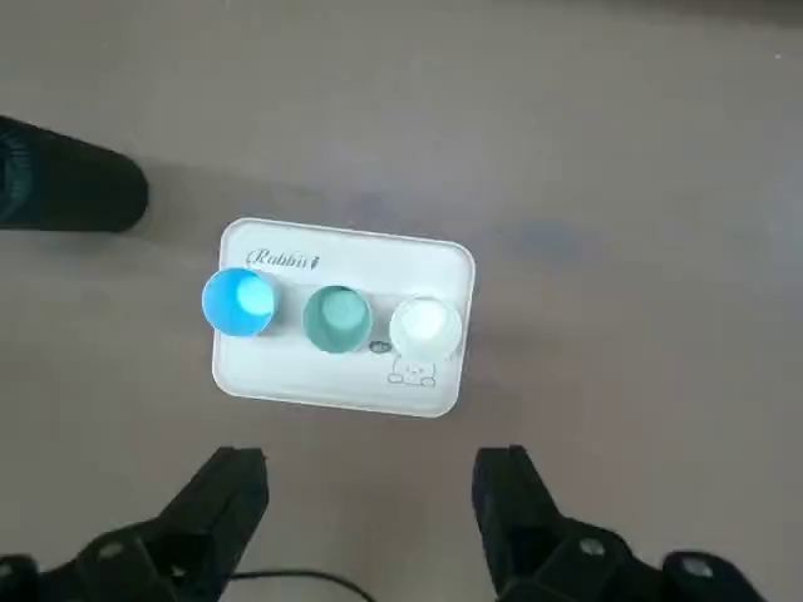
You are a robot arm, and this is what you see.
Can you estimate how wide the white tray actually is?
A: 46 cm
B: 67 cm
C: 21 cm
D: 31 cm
D
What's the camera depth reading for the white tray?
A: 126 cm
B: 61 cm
B
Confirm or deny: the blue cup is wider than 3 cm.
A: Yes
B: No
A
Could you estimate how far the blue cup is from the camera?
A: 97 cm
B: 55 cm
B
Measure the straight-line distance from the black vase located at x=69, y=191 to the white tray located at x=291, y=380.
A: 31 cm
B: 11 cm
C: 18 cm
A
